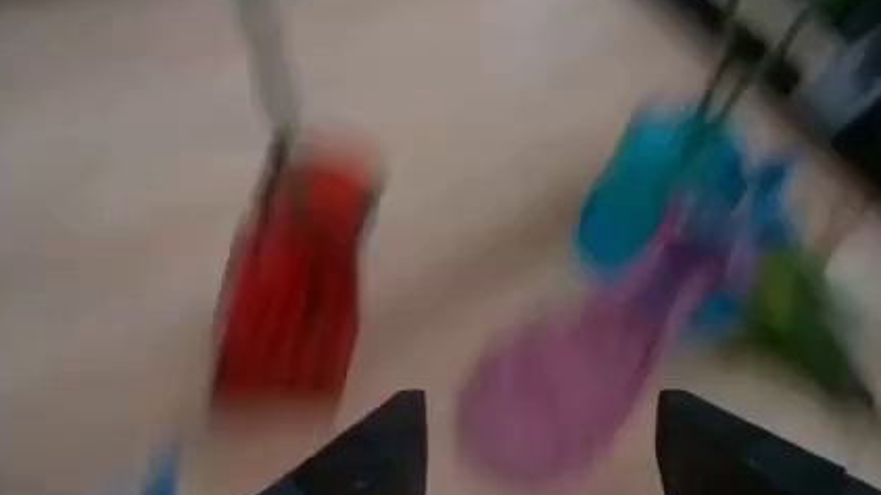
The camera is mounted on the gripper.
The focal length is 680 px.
How close are the fingertips to the red vase at x=297, y=280, distance-wise? -> About 14.1 centimetres
